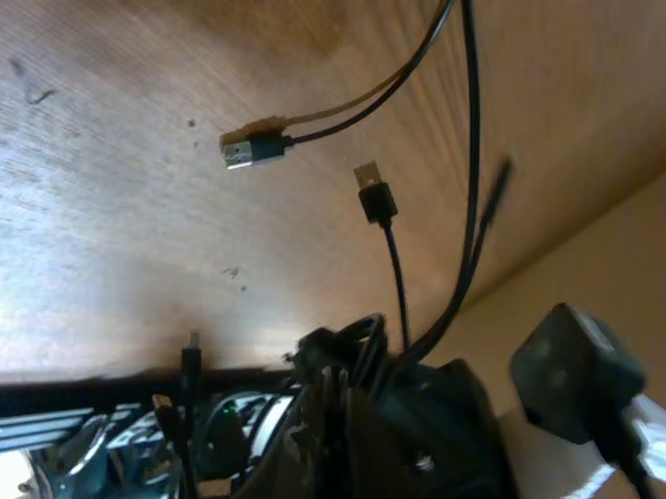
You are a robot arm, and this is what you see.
- Find the depth of the spot at pixel (6,413).
- About 29.6 cm.
- Is the spot at pixel (323,203) nearer the camera than the spot at pixel (580,269), or is it the reverse?
- The spot at pixel (323,203).
- Tell me by how much the spot at pixel (106,395) is farther from the camera than the spot at pixel (71,178).
- About 17.6 cm.
- Find the distance between the spot at pixel (602,250) and the camera.
- About 82.2 cm.
- How far off is the spot at pixel (211,223) from whoever took this picture?
- About 26.3 cm.
